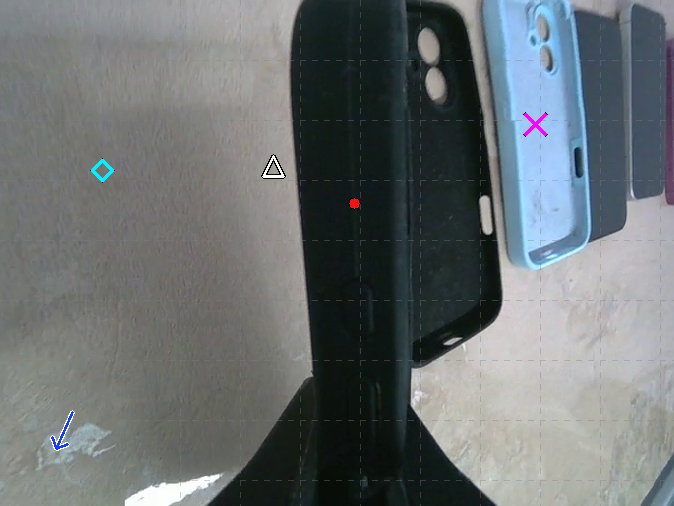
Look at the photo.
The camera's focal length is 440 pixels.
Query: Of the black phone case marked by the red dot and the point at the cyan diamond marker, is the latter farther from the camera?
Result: Yep
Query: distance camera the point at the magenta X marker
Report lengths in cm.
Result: 24.6
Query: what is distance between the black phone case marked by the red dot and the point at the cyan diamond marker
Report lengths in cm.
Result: 10.2
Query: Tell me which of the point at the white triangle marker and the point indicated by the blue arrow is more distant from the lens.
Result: point at the white triangle marker
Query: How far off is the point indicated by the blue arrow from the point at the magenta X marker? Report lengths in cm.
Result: 26.2
